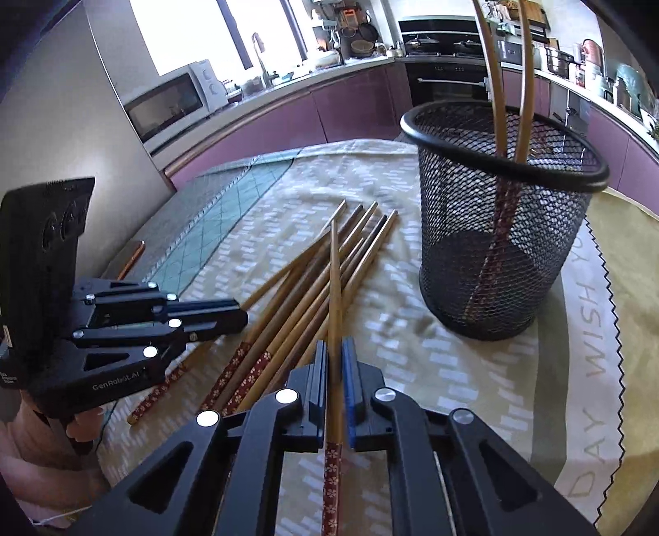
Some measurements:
Point to a microwave.

(173, 103)

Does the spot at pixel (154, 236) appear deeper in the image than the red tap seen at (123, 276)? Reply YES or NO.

I'd need a view that shows the red tap, and this one doesn't.

